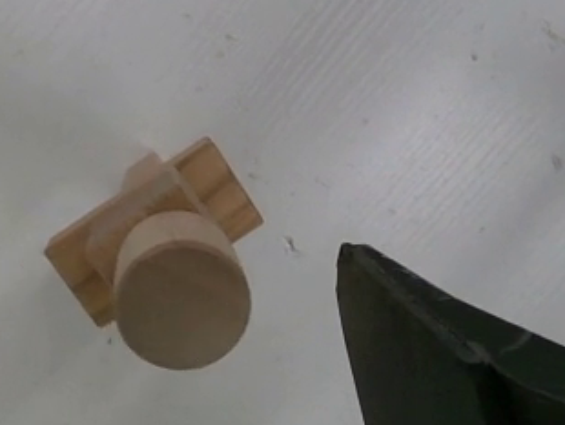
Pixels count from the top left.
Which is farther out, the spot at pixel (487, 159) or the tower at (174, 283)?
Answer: spot at pixel (487, 159)
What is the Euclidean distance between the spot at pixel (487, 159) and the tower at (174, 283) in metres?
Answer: 0.206
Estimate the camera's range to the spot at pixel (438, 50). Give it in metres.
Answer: 0.304
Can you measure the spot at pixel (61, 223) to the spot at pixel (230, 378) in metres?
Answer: 0.102
